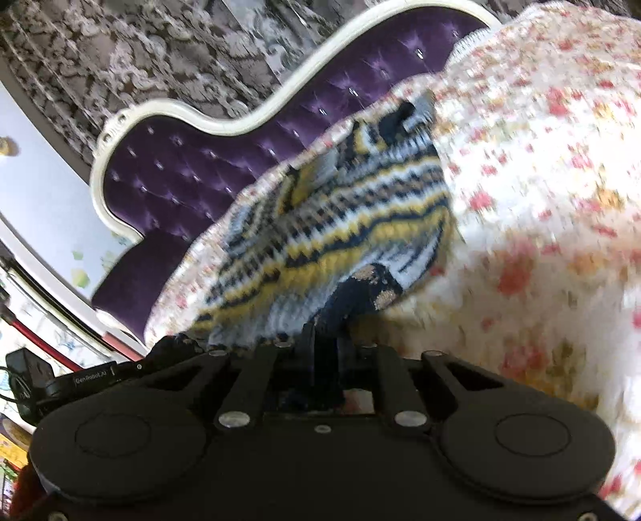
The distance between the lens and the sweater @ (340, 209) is 31 cm.
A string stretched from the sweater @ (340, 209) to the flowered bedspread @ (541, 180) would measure 20 cm.
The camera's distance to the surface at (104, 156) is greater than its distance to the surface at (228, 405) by 71 cm.
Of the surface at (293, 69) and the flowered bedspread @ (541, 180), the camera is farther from the surface at (293, 69).
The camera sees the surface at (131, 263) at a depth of 77 cm.
